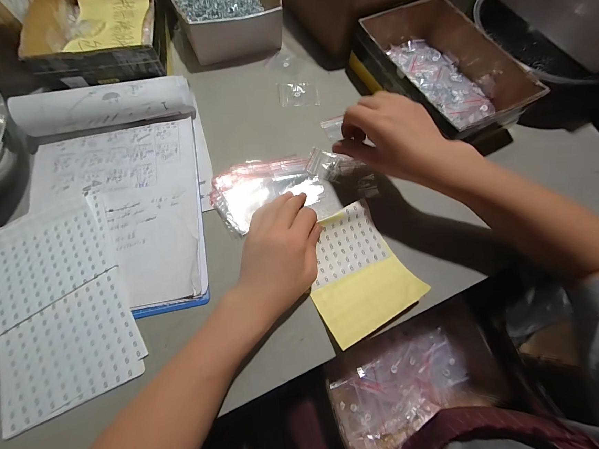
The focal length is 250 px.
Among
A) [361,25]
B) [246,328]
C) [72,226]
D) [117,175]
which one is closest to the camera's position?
[246,328]

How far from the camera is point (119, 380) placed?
0.265m

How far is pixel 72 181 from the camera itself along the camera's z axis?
1.108 feet

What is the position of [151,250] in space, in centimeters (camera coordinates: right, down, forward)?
(-18.1, 3.2, 31.3)

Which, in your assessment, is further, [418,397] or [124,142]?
[418,397]

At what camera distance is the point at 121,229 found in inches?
12.66

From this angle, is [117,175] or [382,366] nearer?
[117,175]

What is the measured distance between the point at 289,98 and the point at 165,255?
12.24 inches

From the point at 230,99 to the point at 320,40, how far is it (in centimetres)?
22.0

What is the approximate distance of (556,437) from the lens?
200 millimetres

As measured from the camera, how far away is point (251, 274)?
0.263 meters

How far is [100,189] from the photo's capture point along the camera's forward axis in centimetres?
33.7

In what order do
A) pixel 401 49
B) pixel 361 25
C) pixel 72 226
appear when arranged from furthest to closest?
pixel 401 49 > pixel 361 25 > pixel 72 226

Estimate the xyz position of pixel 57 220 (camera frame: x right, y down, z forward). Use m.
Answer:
(-0.298, -0.004, 0.314)

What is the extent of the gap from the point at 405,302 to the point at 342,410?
0.228 m

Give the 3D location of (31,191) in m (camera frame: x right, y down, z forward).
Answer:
(-0.353, -0.043, 0.336)

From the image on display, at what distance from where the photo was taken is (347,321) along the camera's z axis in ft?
0.952

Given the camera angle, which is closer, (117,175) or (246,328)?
(246,328)

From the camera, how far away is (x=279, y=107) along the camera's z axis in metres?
0.424

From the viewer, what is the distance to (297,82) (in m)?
0.440

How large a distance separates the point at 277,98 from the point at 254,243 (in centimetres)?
27.8

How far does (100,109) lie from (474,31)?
585 mm

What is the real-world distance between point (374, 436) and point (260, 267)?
0.344 metres
